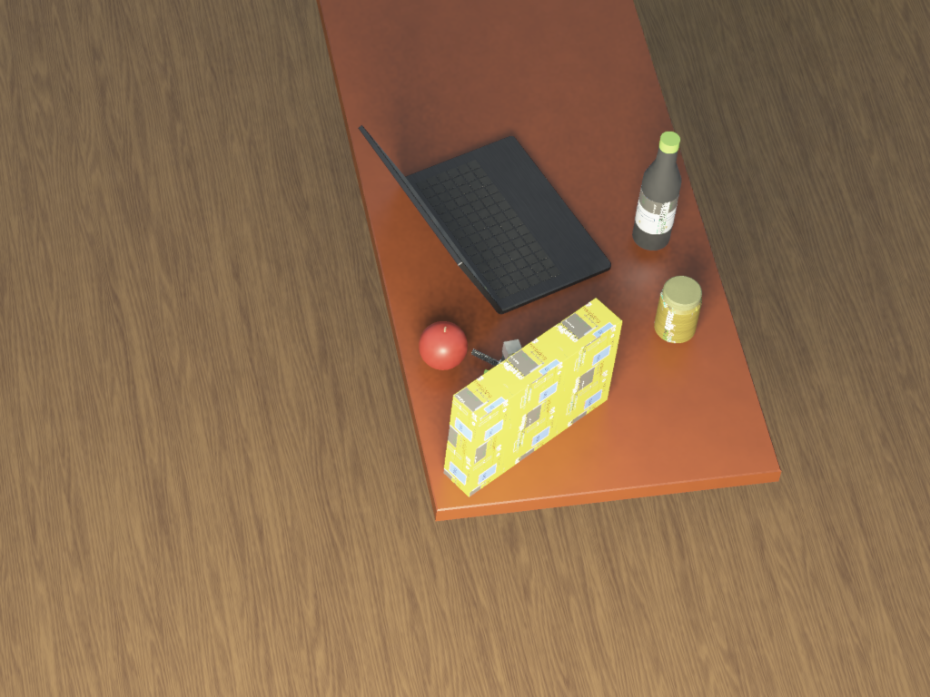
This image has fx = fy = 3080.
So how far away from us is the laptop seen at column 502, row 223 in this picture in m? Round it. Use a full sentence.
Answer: Relative to the camera, the laptop seen at column 502, row 223 sits at a depth of 4.8 m.
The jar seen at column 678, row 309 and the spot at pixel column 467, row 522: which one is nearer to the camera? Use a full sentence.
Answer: When the jar seen at column 678, row 309 and the spot at pixel column 467, row 522 are compared by distance to the camera, the closer is the jar seen at column 678, row 309.
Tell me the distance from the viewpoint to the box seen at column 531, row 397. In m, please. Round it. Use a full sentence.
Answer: The distance from the camera to the box seen at column 531, row 397 is 4.5 m.
